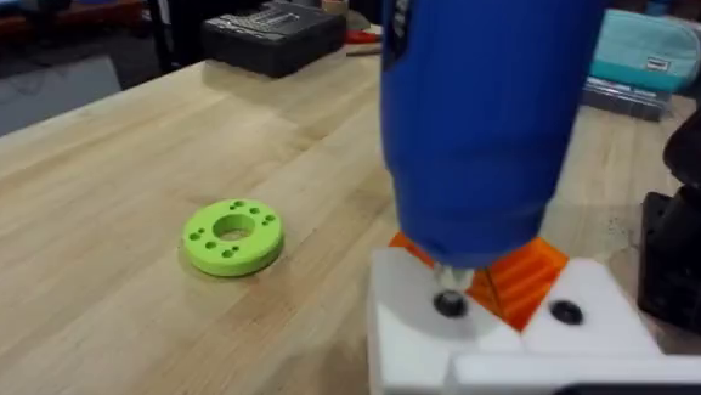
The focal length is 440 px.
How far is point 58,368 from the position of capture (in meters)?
0.308

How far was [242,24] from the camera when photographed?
2.479 feet

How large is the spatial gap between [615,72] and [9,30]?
55.89 inches

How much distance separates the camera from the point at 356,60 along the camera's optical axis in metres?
0.828

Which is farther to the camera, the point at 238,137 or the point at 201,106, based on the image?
the point at 201,106

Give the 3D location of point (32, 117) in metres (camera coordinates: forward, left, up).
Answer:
(1.336, 0.958, 0.241)

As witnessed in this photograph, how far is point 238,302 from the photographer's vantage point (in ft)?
1.192

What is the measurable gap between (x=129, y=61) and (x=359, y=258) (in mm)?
3061

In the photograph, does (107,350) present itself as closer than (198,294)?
Yes

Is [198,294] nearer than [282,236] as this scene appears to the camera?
Yes

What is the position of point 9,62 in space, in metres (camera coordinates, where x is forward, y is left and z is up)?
(1.264, 0.973, 0.384)

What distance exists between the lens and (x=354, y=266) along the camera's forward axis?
403 mm

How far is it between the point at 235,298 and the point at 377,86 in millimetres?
479

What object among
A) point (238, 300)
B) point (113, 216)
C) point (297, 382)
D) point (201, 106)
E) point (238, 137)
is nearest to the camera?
point (297, 382)

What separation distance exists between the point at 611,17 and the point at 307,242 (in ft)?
2.094

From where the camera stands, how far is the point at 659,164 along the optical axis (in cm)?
58.5

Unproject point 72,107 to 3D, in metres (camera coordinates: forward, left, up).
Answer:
(1.416, 0.888, 0.287)

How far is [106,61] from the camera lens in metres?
1.470

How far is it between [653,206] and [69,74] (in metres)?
1.563

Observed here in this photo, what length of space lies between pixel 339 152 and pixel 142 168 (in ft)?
0.758

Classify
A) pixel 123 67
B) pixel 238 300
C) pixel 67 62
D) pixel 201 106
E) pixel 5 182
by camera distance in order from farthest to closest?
pixel 123 67
pixel 67 62
pixel 201 106
pixel 5 182
pixel 238 300

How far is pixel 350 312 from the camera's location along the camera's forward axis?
1.184 feet

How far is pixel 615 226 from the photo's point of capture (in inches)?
18.66
